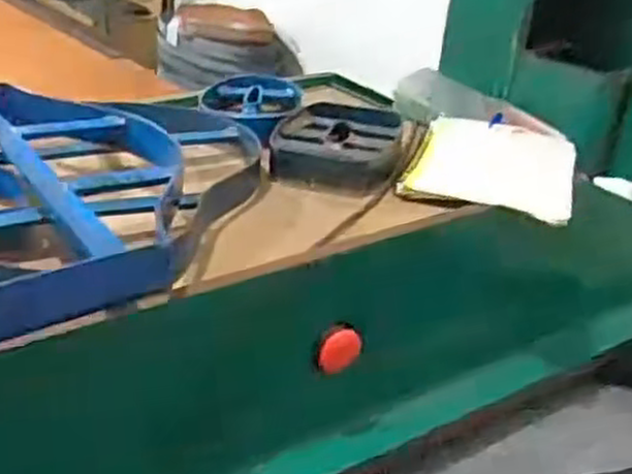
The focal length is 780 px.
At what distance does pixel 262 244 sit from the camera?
24.31 inches

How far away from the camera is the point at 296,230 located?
640mm

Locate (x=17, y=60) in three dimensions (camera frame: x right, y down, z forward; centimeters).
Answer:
(-78.0, -45.9, 199.2)

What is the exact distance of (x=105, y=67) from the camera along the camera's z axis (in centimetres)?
202.6

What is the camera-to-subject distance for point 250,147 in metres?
0.754

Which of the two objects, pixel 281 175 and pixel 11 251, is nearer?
pixel 11 251

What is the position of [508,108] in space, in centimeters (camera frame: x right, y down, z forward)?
(23.4, -15.7, 100.2)

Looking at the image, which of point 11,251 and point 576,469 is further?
point 576,469

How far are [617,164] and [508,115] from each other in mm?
148

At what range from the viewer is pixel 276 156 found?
726 mm

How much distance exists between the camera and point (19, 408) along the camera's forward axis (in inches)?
22.14

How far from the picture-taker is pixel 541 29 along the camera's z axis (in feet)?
3.388

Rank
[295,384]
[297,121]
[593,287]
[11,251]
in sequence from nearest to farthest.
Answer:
[11,251], [295,384], [297,121], [593,287]

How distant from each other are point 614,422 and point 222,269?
1.479ft

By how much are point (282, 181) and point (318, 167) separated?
38 millimetres

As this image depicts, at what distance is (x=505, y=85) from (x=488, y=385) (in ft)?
1.561

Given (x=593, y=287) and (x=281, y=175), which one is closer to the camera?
(x=281, y=175)

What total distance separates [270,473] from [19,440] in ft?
0.679

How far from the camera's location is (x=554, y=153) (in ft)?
2.627

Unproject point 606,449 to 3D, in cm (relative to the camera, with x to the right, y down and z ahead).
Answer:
(27.7, 20.6, 77.6)

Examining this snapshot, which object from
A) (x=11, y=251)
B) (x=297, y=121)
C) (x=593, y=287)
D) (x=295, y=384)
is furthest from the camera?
(x=593, y=287)

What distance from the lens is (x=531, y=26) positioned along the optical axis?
1041 mm

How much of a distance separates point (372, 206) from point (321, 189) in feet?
0.160
